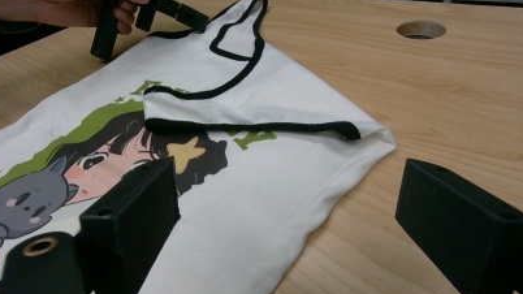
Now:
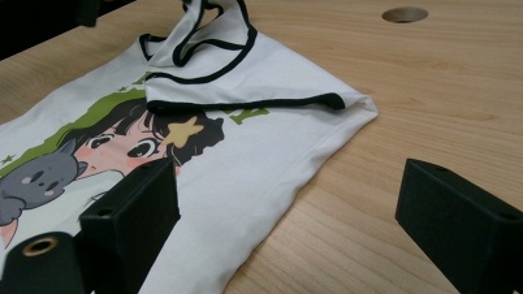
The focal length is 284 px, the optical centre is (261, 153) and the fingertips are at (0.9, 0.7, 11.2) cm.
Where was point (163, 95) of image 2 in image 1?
[162, 112]
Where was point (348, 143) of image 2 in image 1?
[363, 180]
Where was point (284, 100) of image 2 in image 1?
[293, 125]
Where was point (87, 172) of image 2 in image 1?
[77, 197]
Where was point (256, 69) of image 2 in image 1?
[263, 86]
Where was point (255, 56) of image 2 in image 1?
[262, 70]
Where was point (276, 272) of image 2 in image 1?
out of view
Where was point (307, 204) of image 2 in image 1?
[318, 252]
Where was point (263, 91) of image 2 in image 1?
[270, 112]
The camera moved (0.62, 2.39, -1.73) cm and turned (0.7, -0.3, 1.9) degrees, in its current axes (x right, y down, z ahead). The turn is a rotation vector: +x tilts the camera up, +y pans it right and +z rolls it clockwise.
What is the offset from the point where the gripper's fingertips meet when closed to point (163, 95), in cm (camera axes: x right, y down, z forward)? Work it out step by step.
In image 1: (162, 112)
Lens distortion: small
Without the rotation = (162, 112) rotated by (-0.7, 0.3, -1.9) degrees = (163, 119)
Shift in y = 119 - 95 = 24 px
Pixels from centre = 119 - 153 = -34 px
Depth = (focal length * move down - pixels from centre * move ahead) / shift = (284 * 2.39 - (-34) * (-1.73)) / 24 = (678.76 - 58.82) / 24 = 619.94 / 24 = 25.8 cm
Right of the camera = (x - centre x) * depth / focal length = (163 - 261) * 25.8 / 284 = -8.9 cm
Down from the camera = (y - centre y) * depth / focal length = (95 - 153) * 25.8 / 284 = -5.3 cm
Offset = (right, down, depth) - fingertips = (-8.9, -5.3, 25.8) - (0.9, 0.7, 11.2) = (-9.8, -6.0, 14.6) cm
Between the fingers? no
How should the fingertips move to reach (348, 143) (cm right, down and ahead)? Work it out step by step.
In image 1: (363, 180)
Lens distortion: small
Without the rotation = (363, 180) rotated by (-0.7, 0.3, -1.9) degrees = (366, 180)
Shift in y = 180 - 143 = 37 px
Pixels from centre = 180 - 153 = 27 px
Depth = (focal length * move down - pixels from centre * move ahead) / shift = (284 * 2.39 - 27 * (-1.73)) / 37 = (678.76 - (-46.71)) / 37 = 725.47 / 37 = 19.6 cm
Right of the camera = (x - centre x) * depth / focal length = (348 - 261) * 19.6 / 284 = 6.0 cm
Down from the camera = (y - centre y) * depth / focal length = (143 - 153) * 19.6 / 284 = -0.7 cm
Offset = (right, down, depth) - fingertips = (6.0, -0.7, 19.6) - (0.9, 0.7, 11.2) = (5.1, -1.4, 8.4) cm
Between the fingers? no
